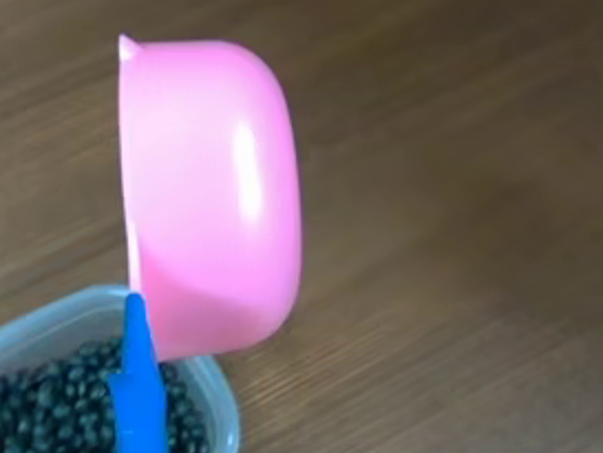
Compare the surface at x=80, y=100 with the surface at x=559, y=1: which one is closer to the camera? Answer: the surface at x=80, y=100
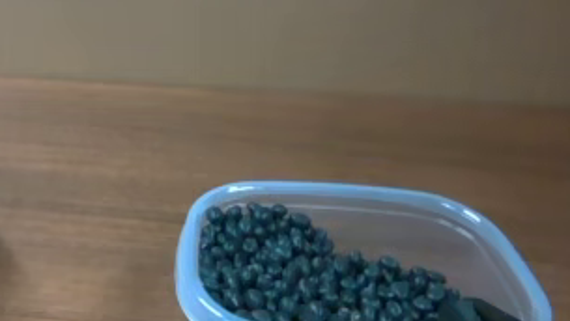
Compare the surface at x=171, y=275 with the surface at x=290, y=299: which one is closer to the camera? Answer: the surface at x=290, y=299
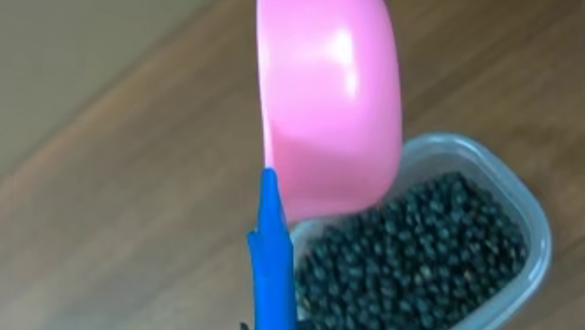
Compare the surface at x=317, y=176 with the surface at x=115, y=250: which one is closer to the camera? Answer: the surface at x=317, y=176
